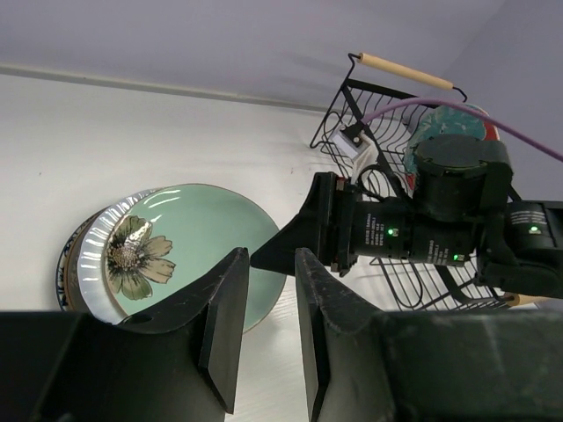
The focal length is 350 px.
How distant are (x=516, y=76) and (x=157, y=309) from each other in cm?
93.3

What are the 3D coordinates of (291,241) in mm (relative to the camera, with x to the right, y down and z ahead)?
(7, 24, 332)

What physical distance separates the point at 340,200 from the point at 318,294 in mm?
233

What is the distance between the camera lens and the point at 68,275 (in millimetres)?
355

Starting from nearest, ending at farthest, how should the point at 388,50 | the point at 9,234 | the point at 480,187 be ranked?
the point at 480,187, the point at 9,234, the point at 388,50

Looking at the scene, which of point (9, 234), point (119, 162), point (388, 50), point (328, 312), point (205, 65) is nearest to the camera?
point (328, 312)

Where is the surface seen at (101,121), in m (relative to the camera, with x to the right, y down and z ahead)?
(-0.277, -0.143, 0.519)

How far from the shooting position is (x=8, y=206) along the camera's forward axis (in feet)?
1.28

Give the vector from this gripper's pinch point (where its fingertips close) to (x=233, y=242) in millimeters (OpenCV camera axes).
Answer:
(-57, 16, 278)

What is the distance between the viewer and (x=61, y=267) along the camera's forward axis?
0.36m

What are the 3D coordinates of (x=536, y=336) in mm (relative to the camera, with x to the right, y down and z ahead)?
(24, 11, 32)

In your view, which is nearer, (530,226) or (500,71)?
(530,226)

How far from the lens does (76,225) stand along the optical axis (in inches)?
16.06

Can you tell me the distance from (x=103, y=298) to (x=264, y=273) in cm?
16.4

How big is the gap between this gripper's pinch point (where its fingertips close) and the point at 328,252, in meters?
0.18

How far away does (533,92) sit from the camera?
0.73 meters

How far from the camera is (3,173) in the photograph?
1.342 ft

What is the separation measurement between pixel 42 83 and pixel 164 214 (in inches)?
12.56

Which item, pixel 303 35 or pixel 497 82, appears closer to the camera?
pixel 303 35

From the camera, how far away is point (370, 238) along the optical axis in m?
0.32

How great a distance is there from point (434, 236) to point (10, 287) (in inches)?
16.21

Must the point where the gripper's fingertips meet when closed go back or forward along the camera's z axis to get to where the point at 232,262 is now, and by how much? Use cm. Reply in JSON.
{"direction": "back", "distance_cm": 2.8}

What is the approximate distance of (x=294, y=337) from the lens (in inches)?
17.35

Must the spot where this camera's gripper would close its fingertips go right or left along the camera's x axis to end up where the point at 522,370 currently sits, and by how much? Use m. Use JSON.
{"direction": "right", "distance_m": 0.027}

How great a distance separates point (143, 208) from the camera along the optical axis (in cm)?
39.9

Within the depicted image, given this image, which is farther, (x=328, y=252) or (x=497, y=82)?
(x=497, y=82)

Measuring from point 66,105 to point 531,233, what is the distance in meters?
0.60
